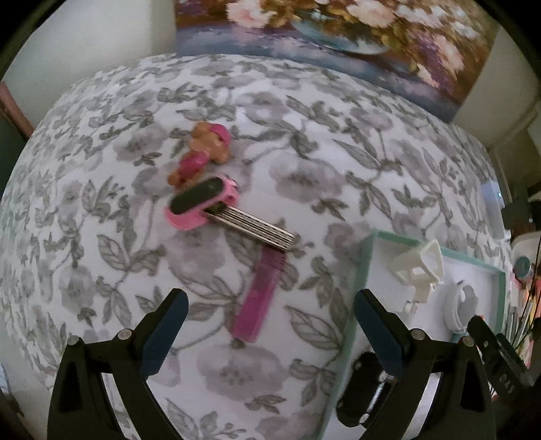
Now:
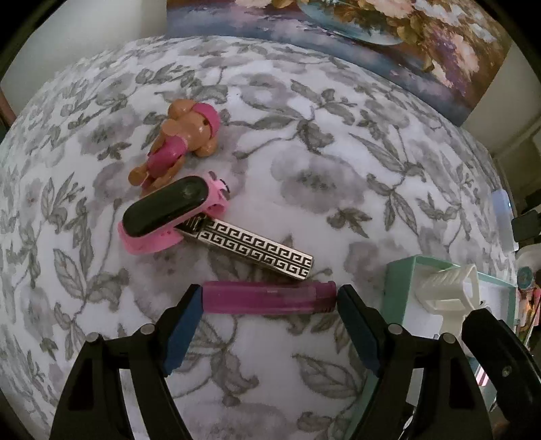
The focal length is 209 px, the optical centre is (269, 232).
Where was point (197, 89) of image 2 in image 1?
[212, 109]
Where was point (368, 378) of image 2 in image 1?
[347, 335]
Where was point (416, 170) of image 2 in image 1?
[393, 166]
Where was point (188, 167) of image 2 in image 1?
[209, 171]
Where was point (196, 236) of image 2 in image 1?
[217, 217]
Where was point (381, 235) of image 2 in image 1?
[356, 218]
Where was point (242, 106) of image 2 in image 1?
[248, 122]
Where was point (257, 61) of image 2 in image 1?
[259, 80]
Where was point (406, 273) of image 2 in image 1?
[370, 246]
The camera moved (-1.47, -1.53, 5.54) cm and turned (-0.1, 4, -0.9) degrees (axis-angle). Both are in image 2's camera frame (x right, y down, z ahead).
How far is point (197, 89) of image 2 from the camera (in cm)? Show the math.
Same point in image 1: (212, 109)
Lens distortion: too large to triangulate
Estimated depth: about 17.1 cm
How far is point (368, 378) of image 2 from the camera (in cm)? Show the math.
Same point in image 1: (347, 335)
Lens distortion: too large to triangulate
Estimated depth: about 11.5 cm
